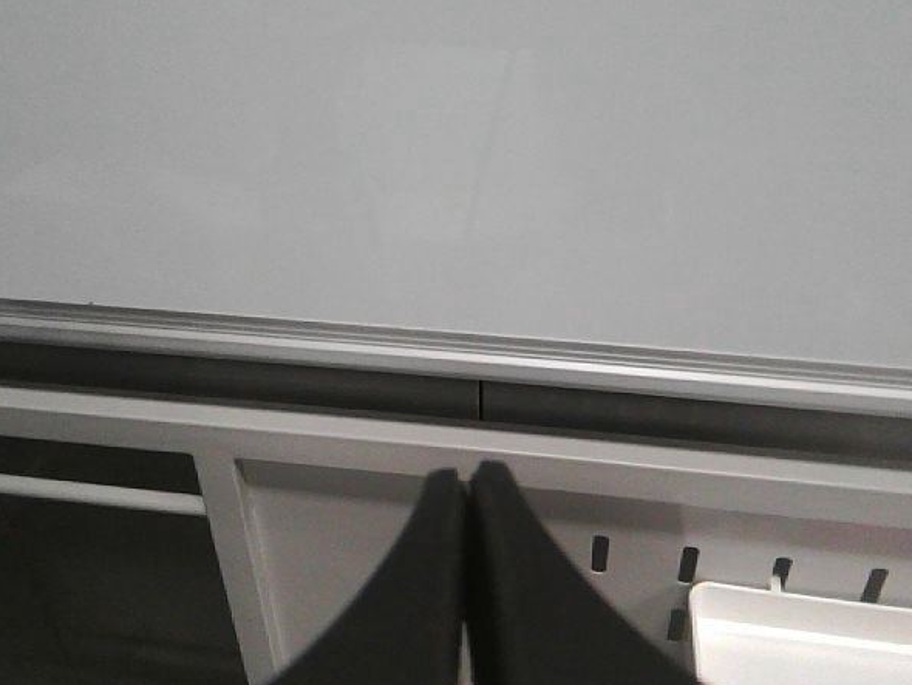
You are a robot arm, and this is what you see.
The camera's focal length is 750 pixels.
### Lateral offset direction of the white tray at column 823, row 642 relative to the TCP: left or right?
It's right for the white tray at column 823, row 642.

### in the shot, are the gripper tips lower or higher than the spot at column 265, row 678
In the shot, the gripper tips appear higher than the spot at column 265, row 678.

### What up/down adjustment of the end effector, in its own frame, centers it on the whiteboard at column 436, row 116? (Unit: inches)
Go 1.7 in up.

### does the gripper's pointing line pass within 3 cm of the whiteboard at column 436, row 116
no

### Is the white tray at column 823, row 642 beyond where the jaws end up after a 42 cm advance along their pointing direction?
no

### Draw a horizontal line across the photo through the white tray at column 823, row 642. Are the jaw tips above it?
Yes.

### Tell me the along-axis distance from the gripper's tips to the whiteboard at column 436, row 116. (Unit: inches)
Around 6.9 in forward.

